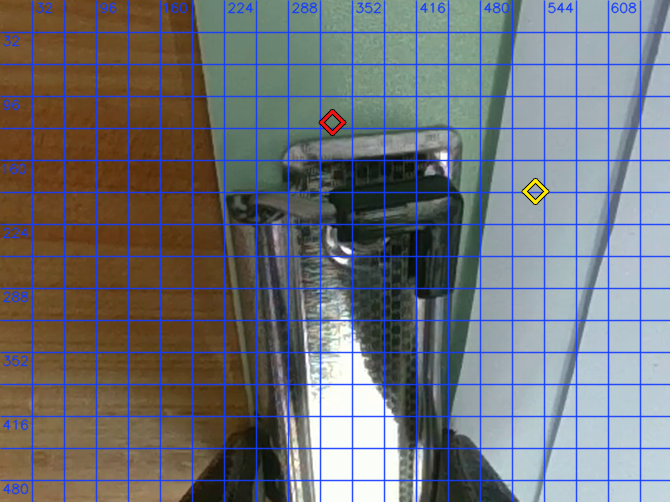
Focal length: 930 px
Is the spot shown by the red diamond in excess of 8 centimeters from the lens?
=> yes
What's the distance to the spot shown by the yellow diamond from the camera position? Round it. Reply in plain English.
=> The camera sees the spot shown by the yellow diamond at a depth of 14 centimeters.
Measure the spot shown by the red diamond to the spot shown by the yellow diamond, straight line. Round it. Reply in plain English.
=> The spot shown by the red diamond and the spot shown by the yellow diamond are 4 centimeters apart.
